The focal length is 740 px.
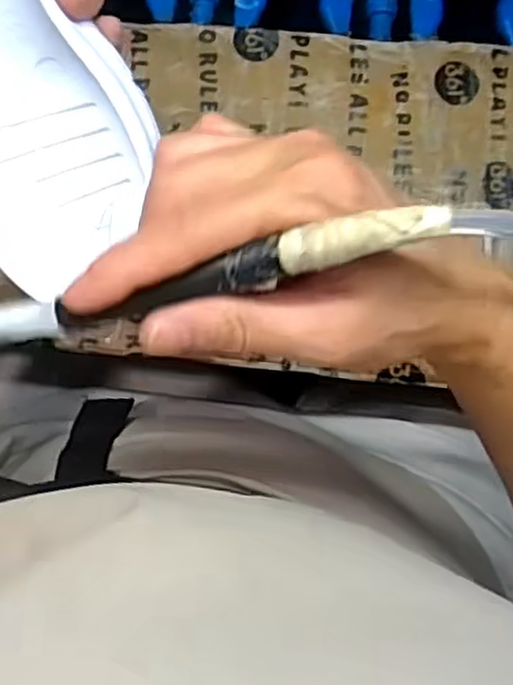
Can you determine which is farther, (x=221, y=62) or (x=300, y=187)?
(x=221, y=62)

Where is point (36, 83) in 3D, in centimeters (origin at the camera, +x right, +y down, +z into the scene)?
(-9.4, -11.1, 30.0)

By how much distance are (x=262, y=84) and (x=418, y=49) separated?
0.120 metres

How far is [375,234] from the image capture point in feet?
0.716

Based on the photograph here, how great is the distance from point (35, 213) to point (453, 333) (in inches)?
7.23

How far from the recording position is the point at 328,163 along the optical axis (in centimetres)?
23.1

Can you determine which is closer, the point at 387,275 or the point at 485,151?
the point at 387,275

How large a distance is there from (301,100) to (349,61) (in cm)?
4.7

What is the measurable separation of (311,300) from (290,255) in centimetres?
2.4

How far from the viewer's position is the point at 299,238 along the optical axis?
0.735 feet

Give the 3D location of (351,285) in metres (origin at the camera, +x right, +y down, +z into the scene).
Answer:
(0.030, -0.019, 0.244)

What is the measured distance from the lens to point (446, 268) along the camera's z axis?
0.260 m

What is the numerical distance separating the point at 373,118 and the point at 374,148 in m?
0.023

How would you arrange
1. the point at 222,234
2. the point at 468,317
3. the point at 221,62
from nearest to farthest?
the point at 222,234 < the point at 468,317 < the point at 221,62

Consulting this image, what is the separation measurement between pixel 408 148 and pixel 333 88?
0.069 m

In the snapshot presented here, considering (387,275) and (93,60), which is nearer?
(387,275)

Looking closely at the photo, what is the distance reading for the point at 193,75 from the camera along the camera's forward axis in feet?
1.711

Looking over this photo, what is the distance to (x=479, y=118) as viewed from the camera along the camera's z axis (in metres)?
0.541

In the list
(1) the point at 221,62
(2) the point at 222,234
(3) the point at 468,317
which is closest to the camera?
(2) the point at 222,234

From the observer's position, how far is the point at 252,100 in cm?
52.4

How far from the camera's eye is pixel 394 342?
0.847 feet

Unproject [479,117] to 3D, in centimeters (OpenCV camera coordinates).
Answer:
(15.9, -16.2, 54.1)

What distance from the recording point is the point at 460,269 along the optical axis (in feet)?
0.865
